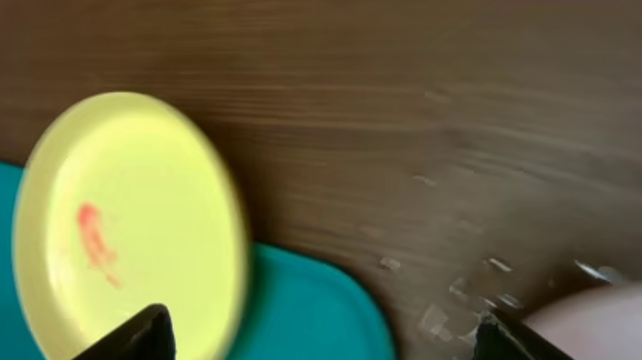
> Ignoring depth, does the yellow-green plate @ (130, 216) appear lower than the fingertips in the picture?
no
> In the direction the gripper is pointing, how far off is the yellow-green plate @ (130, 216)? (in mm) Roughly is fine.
196 millimetres
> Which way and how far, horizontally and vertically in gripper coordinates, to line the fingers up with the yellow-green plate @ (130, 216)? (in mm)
left: 122 millimetres, down: 97 millimetres
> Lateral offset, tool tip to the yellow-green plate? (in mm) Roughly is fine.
left: 122 millimetres
